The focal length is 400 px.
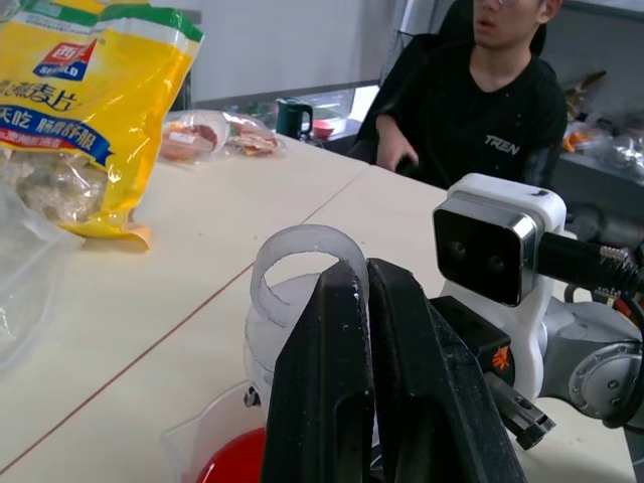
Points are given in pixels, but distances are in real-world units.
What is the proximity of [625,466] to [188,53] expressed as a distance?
1.839 ft

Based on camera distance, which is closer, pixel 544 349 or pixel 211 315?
pixel 544 349

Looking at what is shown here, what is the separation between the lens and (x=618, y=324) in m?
0.218

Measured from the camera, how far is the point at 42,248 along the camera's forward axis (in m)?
0.329

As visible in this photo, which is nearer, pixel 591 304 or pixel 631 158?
pixel 591 304

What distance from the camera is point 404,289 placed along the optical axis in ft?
0.260

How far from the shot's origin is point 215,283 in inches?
15.77

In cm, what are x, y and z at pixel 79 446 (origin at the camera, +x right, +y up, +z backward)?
(-14.9, -12.8, -24.8)

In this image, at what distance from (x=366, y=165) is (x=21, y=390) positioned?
633 mm

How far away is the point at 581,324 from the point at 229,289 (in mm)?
294

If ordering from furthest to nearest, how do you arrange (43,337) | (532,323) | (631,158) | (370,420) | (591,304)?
(631,158) > (43,337) > (591,304) > (532,323) > (370,420)

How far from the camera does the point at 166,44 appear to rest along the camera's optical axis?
1.405ft

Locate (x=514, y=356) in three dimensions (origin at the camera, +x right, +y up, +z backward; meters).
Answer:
(0.087, -0.051, -0.175)

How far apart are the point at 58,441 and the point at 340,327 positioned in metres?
0.268

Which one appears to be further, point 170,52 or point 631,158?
point 631,158

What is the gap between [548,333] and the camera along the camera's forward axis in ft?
0.692

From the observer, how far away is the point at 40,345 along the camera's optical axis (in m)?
0.303

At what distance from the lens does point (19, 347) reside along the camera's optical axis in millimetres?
296

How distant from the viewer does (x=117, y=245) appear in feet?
1.380

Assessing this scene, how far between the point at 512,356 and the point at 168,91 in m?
0.418

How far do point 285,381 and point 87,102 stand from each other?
0.440 meters

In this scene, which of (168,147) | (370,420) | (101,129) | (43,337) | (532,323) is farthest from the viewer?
(168,147)

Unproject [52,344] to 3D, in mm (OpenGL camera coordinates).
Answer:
(-204, -79, -305)
